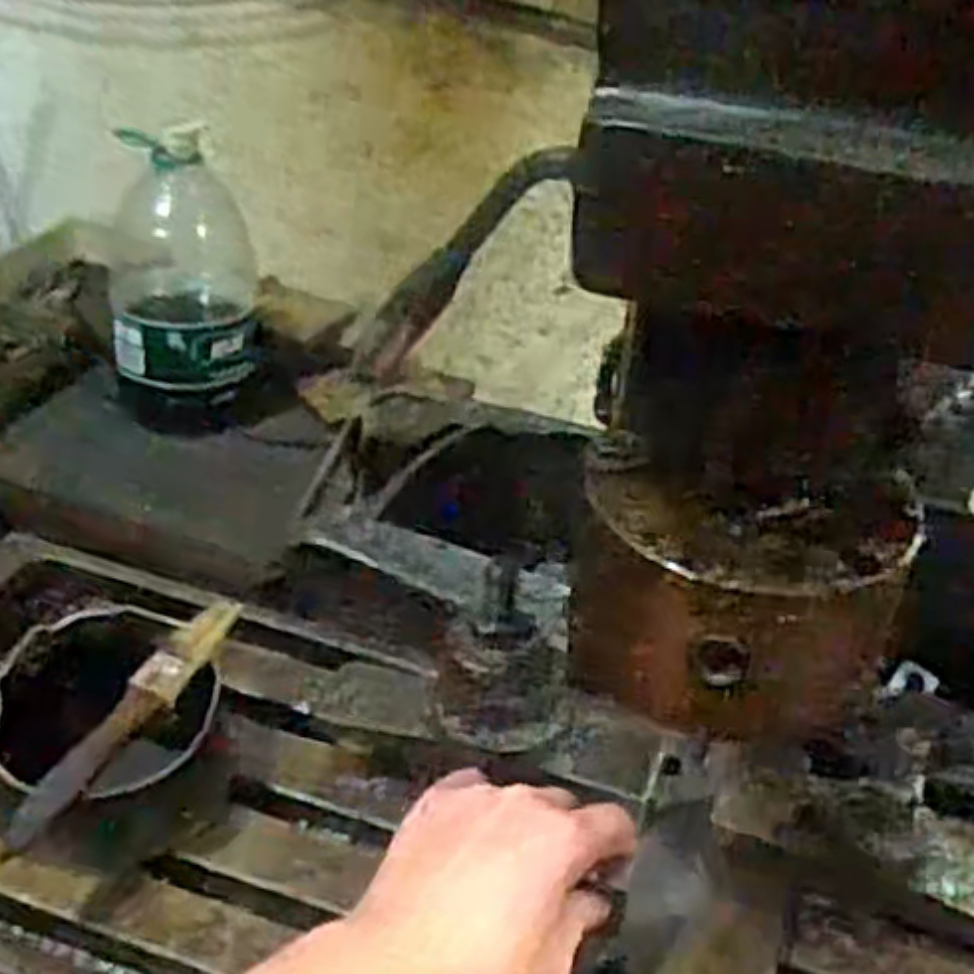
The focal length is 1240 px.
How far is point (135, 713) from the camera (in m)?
0.527
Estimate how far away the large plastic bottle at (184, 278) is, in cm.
156.6
